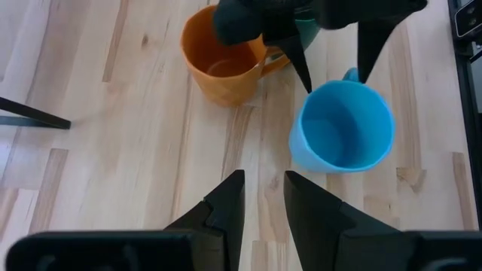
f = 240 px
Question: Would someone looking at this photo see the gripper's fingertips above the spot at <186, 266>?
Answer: yes

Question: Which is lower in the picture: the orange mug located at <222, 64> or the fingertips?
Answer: the fingertips

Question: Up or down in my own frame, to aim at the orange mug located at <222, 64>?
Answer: up

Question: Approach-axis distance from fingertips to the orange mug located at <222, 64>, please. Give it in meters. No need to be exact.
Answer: 0.25 m

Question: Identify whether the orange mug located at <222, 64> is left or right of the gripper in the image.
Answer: left

